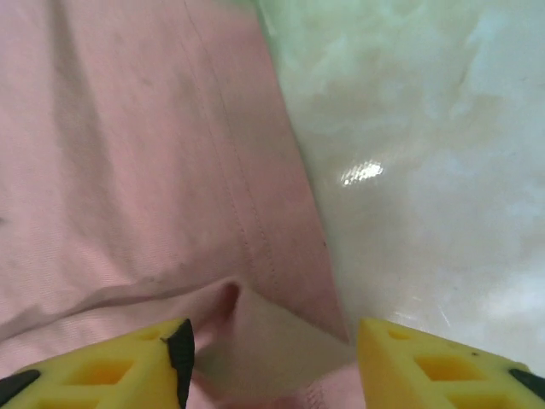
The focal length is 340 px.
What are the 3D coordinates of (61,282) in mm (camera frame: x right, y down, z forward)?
(-76, 28, 120)

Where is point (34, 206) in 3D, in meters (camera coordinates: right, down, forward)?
(-0.085, 0.001, 0.119)

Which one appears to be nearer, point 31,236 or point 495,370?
point 495,370

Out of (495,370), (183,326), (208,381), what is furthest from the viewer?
(208,381)

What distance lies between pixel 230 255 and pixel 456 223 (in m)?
0.076

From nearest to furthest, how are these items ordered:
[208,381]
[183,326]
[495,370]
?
1. [495,370]
2. [183,326]
3. [208,381]

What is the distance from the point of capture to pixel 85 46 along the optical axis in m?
0.113

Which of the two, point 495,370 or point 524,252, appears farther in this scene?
point 524,252

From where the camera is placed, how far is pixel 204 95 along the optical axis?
112 millimetres

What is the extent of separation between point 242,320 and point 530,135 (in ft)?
0.360

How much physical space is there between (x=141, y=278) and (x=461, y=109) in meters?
0.121

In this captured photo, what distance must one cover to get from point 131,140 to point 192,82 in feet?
0.094

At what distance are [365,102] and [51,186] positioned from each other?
4.39 inches

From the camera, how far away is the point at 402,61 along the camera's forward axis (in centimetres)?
10.7

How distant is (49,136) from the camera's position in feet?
0.382

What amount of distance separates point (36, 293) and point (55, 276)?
1.0cm

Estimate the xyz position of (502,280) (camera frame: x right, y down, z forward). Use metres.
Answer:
(0.076, 0.025, 0.110)

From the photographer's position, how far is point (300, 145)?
4.37 inches

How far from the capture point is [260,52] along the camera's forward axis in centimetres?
10.9

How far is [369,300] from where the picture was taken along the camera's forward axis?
0.113 meters

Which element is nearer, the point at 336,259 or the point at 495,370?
the point at 495,370

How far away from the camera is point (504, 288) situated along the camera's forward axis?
0.110m

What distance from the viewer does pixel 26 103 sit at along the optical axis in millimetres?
116
